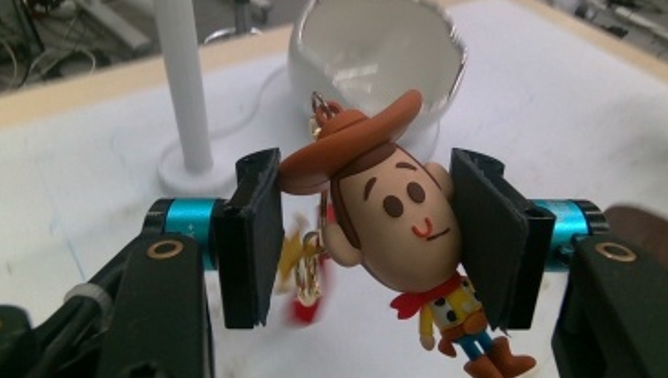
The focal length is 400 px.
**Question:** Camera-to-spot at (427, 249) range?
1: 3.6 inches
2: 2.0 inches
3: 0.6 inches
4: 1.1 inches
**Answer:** 1

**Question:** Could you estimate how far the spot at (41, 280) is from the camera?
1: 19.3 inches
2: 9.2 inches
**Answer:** 2

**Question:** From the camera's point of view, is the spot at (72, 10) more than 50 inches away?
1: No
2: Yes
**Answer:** 2

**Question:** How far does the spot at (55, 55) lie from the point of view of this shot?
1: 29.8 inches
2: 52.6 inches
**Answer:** 2

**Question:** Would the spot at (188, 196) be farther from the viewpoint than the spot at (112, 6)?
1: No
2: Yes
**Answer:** 1

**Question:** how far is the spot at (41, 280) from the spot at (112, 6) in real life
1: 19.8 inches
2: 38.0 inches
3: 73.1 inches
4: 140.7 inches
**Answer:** 3

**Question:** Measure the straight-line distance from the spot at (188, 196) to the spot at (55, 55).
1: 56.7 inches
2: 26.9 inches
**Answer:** 1

